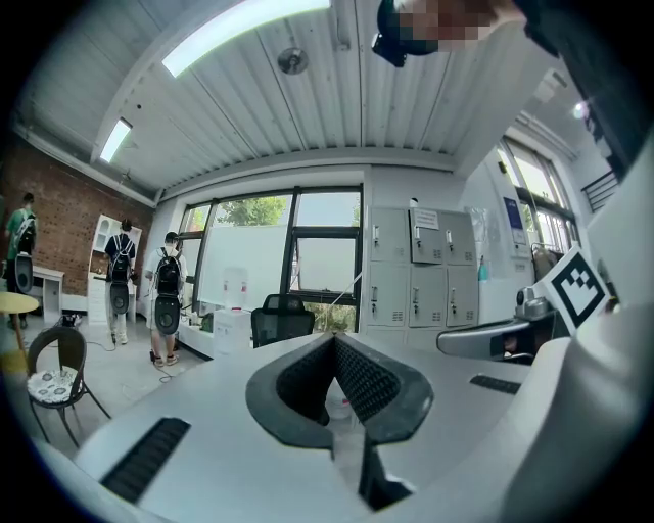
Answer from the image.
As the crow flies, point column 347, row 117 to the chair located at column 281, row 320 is 2.10 metres.
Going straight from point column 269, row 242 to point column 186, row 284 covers 1.95 metres.
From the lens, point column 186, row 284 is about 2.23 metres away.
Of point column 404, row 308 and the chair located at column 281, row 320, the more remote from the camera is the chair located at column 281, row 320.
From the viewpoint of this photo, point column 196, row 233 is 2.36 metres away.
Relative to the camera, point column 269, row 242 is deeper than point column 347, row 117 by 0.76 metres.
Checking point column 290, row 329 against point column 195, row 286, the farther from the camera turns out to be point column 195, row 286.
